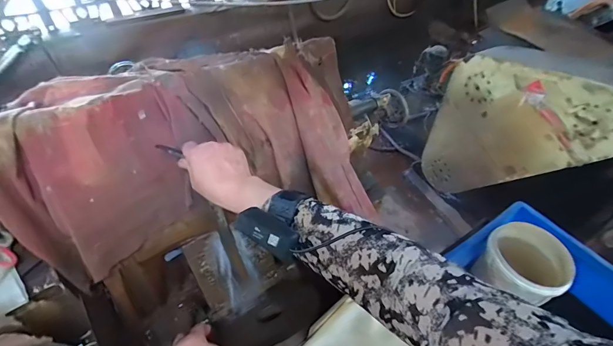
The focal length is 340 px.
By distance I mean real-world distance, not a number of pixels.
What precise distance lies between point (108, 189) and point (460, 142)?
1404mm

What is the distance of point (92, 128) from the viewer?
47.9 centimetres

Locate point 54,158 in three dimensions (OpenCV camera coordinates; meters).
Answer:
(-0.337, -0.019, 0.455)

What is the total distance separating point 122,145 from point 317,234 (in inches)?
12.86

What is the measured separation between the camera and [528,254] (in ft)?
2.56

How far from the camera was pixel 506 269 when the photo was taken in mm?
684

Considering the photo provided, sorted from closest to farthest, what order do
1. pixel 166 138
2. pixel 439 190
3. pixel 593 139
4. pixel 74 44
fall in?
pixel 166 138 → pixel 593 139 → pixel 439 190 → pixel 74 44

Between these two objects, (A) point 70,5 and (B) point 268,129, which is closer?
(B) point 268,129

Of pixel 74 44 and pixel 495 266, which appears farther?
pixel 74 44

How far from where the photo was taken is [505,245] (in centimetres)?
80.6

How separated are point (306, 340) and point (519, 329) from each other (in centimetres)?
39.6

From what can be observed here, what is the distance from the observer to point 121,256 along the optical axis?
1.706ft

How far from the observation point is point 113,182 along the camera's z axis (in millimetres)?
492

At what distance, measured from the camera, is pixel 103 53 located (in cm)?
219.0

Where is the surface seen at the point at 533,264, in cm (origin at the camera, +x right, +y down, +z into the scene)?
(51.9, 20.9, 77.9)

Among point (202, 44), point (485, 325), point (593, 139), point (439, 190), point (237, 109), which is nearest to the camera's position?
point (485, 325)

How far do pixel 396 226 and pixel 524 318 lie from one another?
158.1 cm

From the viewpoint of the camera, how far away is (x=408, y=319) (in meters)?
0.29

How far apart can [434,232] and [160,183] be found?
1.52 metres

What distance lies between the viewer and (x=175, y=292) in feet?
2.48

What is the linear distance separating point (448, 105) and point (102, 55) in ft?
6.94

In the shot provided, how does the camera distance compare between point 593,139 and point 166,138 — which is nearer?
point 166,138

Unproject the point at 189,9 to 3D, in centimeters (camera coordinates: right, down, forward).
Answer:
(-76.6, -107.5, 223.7)
